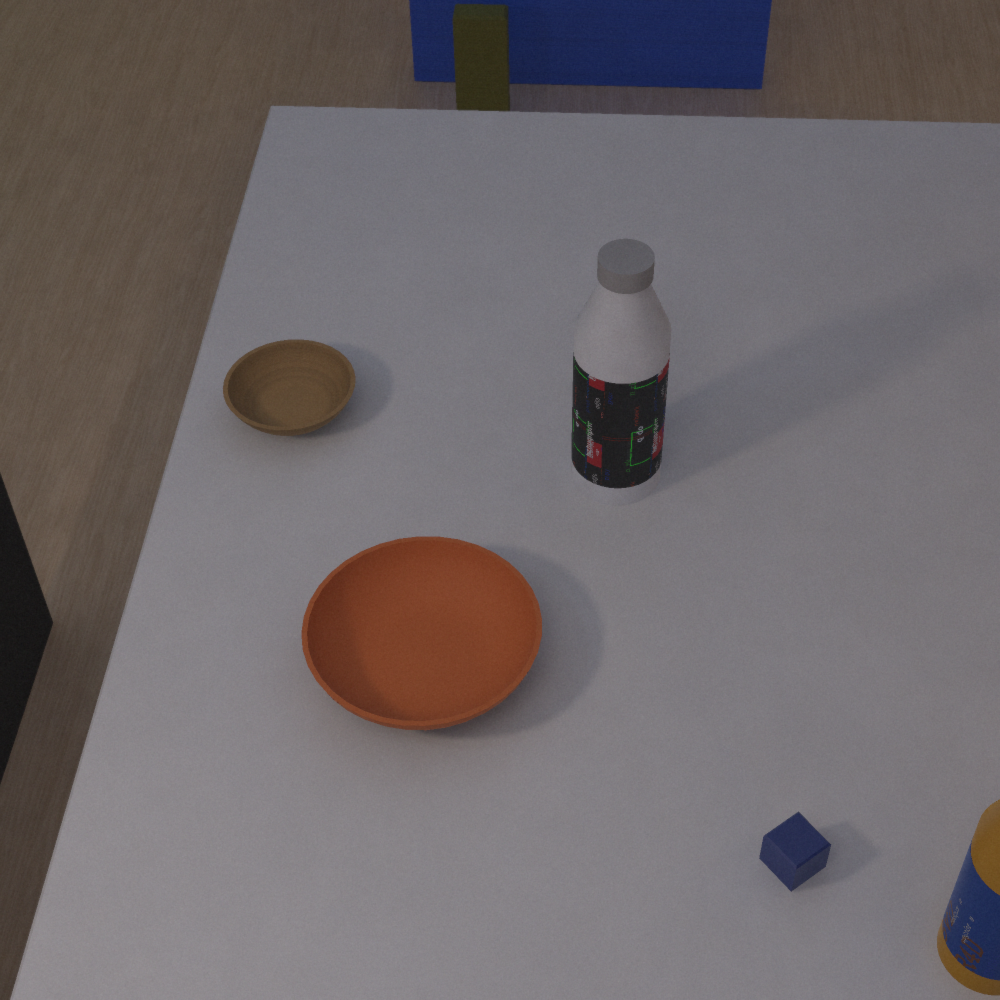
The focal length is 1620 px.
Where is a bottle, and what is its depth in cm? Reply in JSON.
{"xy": [620, 379], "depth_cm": 88.2}
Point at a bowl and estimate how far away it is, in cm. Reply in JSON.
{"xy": [421, 632], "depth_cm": 88.9}
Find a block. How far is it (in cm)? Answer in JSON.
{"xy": [794, 851], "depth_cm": 77.2}
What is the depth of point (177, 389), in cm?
201.6
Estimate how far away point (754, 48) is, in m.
2.386
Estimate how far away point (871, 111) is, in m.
2.396
